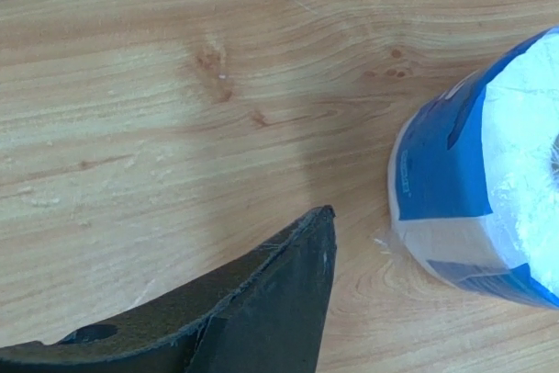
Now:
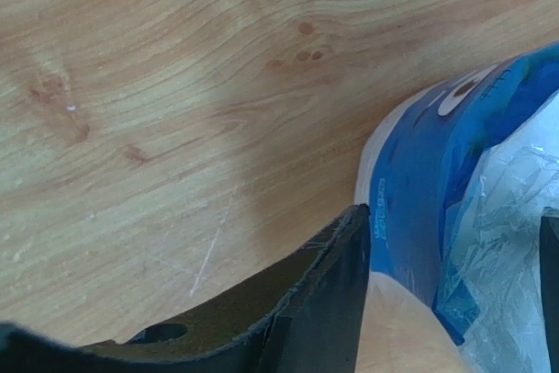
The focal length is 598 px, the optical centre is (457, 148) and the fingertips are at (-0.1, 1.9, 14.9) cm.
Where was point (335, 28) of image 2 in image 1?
[416, 57]
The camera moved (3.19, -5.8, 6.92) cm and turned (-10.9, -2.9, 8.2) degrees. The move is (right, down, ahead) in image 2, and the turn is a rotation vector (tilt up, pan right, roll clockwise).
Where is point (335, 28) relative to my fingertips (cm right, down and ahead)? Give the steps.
Match in image 1: (416, 57)
Lens distortion: small
Corrected for the turn = (416, 57) rotated by (10.9, 2.9, -8.2) degrees = (424, -59)
Disparity in x = 424 - 335 = 89 px
Pixels from centre = 424 - 457 = -33 px
Depth = (focal length * move right - pixels from centre * move ahead) / disparity = (598 * 3.19 - (-33) * 6.92) / 89 = (1907.62 - (-228.36)) / 89 = 2135.98 / 89 = 24.0 cm
Right of the camera = (x - centre x) * depth / focal length = (335 - 457) * 24.0 / 598 = -4.9 cm
Down from the camera = (y - centre y) * depth / focal length = (28 - 148) * 24.0 / 598 = -4.8 cm
Offset = (right, down, depth) - fingertips = (-4.9, -4.8, 24.0) - (-0.1, 1.9, 14.9) = (-4.8, -6.7, 9.1) cm
If I closed now, would that point be between the fingertips? no
